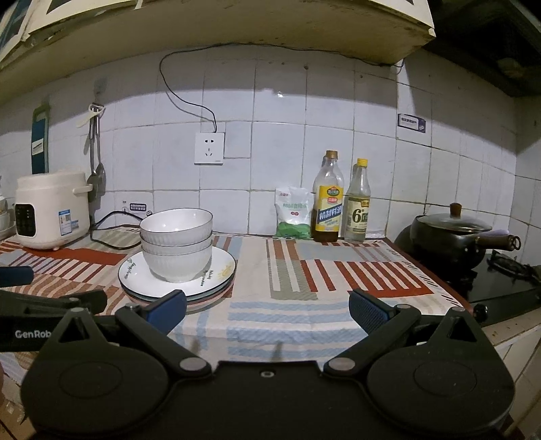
Printed on a clear overhead transparency and flipped over, which side of the wall socket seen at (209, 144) would the rice cooker show up on, left or right?
Answer: Right
If the image centre were the origin and the x-axis pointed right, would the rice cooker's x value be negative or positive?
Answer: Negative
